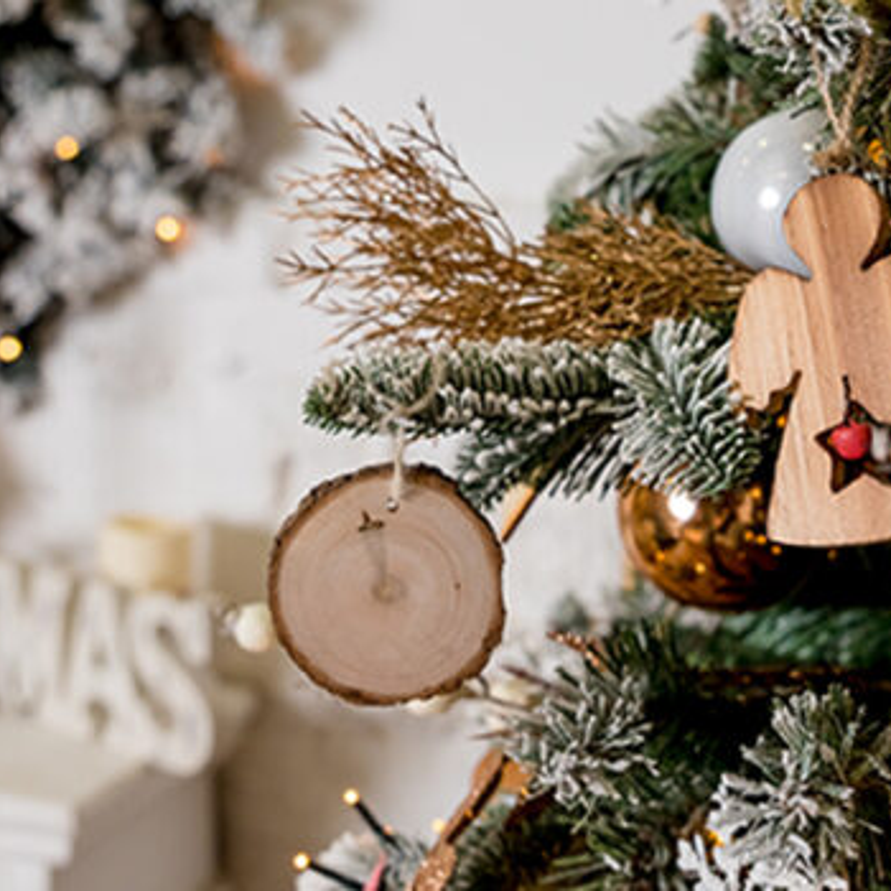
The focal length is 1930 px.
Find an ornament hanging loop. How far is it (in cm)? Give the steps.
Position in the image: (398, 431)
Edge pixels: (385, 507), (431, 357)
Apparent span = √((431 − 385)² + (507 − 357)²) = 157 px
Actual span ≈ 4.2 cm
Distance from the camera = focal length × actual span ÷ apparent span = 1930 × 4.2 ÷ 157 = 51.6 cm
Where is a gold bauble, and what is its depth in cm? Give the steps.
Position in the image: (706, 546)
Edge pixels: (617, 515), (795, 576)
Apparent span = √((795 − 617)² + (576 − 515)²) = 188 px
Actual span ≈ 6.2 cm
Distance from the camera = focal length × actual span ÷ apparent span = 1930 × 6.2 ÷ 188 = 63.6 cm
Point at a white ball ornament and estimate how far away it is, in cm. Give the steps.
Position in the image: (764, 187)
Edge pixels: (744, 263), (787, 113)
Apparent span = √((787 − 744)² + (263 − 113)²) = 156 px
Actual span ≈ 4.5 cm
Distance from the camera = focal length × actual span ÷ apparent span = 1930 × 4.5 ÷ 156 = 55.7 cm
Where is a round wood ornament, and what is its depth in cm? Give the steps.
Position in the image: (388, 586)
Edge pixels: (301, 502), (474, 673)
Apparent span = √((474 − 301)² + (673 − 502)²) = 243 px
Actual span ≈ 6.5 cm
Distance from the camera = focal length × actual span ÷ apparent span = 1930 × 6.5 ÷ 243 = 51.6 cm
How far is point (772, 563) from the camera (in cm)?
64.0
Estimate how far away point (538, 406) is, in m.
0.528
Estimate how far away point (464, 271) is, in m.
0.556
